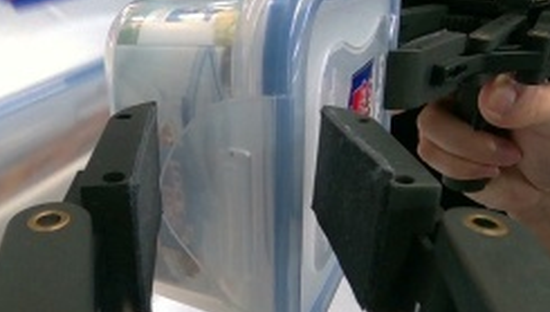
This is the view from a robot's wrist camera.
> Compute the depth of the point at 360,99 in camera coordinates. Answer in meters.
Roughly 0.172 m from the viewpoint.
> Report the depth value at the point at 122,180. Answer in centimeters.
8.1 cm from the camera.
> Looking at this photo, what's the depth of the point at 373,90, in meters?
Close to 0.185 m.
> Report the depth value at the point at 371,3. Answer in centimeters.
Depth: 17.0 cm.
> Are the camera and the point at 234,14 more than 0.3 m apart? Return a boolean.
False
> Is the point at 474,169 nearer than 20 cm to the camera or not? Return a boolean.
False
